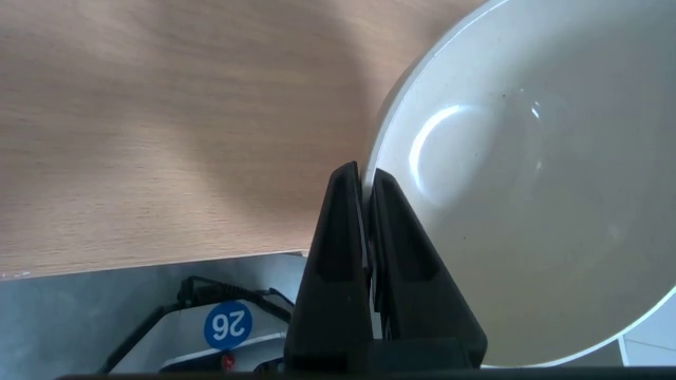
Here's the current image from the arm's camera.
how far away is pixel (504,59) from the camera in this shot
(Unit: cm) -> 14.0
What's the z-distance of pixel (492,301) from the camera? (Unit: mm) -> 160
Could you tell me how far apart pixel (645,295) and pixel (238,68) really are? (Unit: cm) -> 19.8
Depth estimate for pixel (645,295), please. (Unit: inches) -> 5.7
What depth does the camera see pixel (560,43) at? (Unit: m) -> 0.137
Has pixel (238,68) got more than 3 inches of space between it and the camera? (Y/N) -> Y
